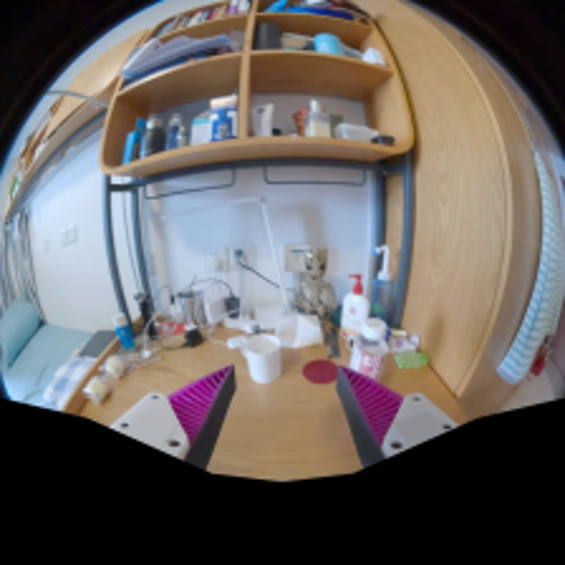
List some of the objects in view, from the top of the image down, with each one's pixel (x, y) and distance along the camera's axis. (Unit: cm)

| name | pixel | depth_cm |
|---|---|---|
| clear plastic bottle | [316, 122] | 37.9 |
| blue and white box | [223, 122] | 38.5 |
| clear plastic bottle | [155, 137] | 38.8 |
| clear plastic bottle | [172, 139] | 40.3 |
| silver bear figurine | [316, 296] | 63.7 |
| blue pump bottle | [382, 303] | 67.6 |
| clear plastic bottle | [369, 349] | 31.8 |
| white mug | [261, 351] | 49.7 |
| green packet | [402, 359] | 47.2 |
| dark red round coaster | [316, 372] | 48.4 |

